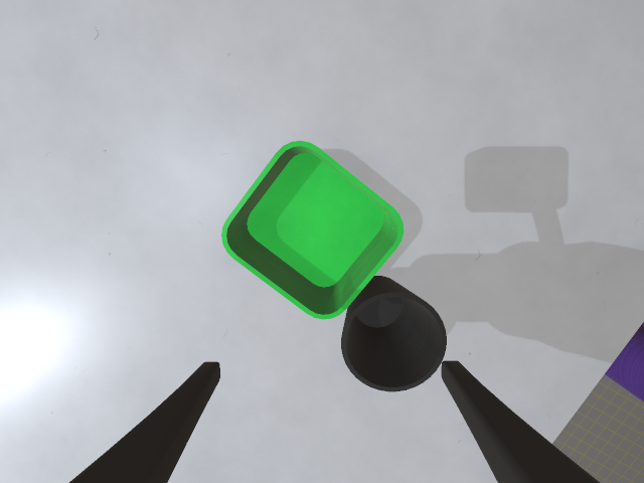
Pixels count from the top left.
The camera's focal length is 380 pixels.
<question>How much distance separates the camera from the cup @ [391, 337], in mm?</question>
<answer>Close to 295 millimeters.</answer>
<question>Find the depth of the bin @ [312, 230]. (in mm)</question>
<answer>The bin @ [312, 230] sits about 302 millimeters away.</answer>
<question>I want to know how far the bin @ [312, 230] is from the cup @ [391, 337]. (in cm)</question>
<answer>~10.3 centimeters</answer>
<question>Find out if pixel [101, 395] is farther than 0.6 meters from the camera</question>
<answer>no</answer>
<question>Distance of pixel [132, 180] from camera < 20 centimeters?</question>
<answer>no</answer>
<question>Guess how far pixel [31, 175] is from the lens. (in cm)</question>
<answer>The camera is 30.0 centimeters from pixel [31, 175].</answer>
